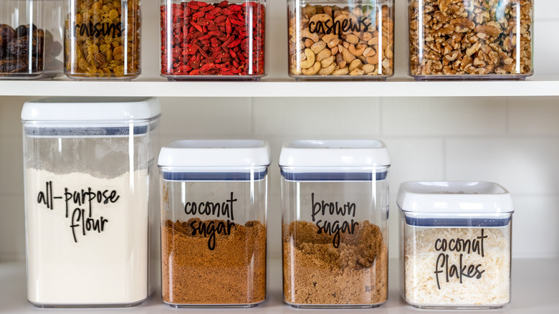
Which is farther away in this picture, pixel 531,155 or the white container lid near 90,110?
pixel 531,155
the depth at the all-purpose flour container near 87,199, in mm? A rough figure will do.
1101 millimetres
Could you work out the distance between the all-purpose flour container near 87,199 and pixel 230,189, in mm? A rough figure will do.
159 millimetres
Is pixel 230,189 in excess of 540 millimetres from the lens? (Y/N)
Y
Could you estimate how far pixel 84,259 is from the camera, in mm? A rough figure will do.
1109 millimetres
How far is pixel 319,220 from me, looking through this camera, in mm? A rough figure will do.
1109 millimetres
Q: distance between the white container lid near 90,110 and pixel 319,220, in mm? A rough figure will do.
282 millimetres
